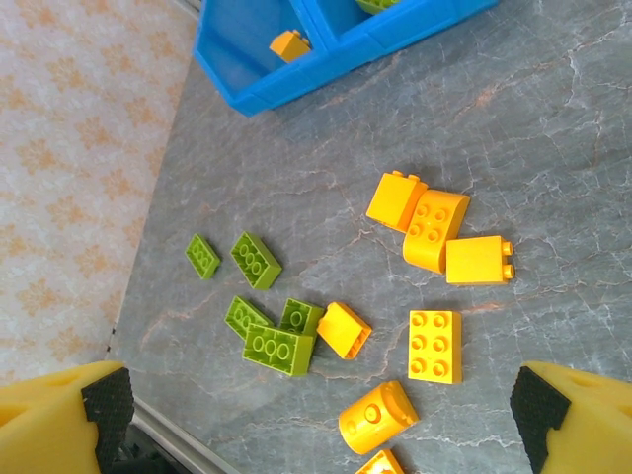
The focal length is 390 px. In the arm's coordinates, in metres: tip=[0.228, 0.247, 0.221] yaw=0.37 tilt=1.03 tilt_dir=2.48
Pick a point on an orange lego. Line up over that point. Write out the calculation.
Orange lego: pixel (435, 330)
Going straight down, the gripper lands at: (535, 379)
Error right in the picture ≈ -0.053 m
Error up in the picture ≈ 0.034 m
Picture right, in the arm's axes = (cos(yaw), sin(yaw)) = (cos(0.37), sin(0.37)) = (0.932, 0.362)
Picture up, in the arm's axes = (-sin(yaw), cos(yaw)) = (-0.362, 0.932)
Move = error right × picture right + error up × picture up = -0.053 × (0.932, 0.362) + 0.034 × (-0.362, 0.932) = (-0.062, 0.013) m
Goal = tip + move = (0.228, 0.247) + (-0.062, 0.013) = (0.166, 0.260) m
Length of the move = √((-0.062)² + 0.013²) = 0.063 m
Lined up before the move (within 0.02 m)? 0.063 ≥ 0.02, so no
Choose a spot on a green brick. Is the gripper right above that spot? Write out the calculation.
Green brick: pixel (260, 267)
Going straight down, the gripper lands at: (535, 379)
Error right in the picture ≈ -0.232 m
Error up in the picture ≈ 0.112 m
Picture right, in the arm's axes = (cos(yaw), sin(yaw)) = (cos(0.37), sin(0.37)) = (0.932, 0.362)
Picture up, in the arm's axes = (-sin(yaw), cos(yaw)) = (-0.362, 0.932)
Move = error right × picture right + error up × picture up = -0.232 × (0.932, 0.362) + 0.112 × (-0.362, 0.932) = (-0.257, 0.020) m
Goal = tip + move = (0.228, 0.247) + (-0.257, 0.020) = (-0.029, 0.267) m
Length of the move = √((-0.257)² + 0.020²) = 0.258 m
Lined up (within 0.02 m)? 0.258 ≥ 0.02, so no
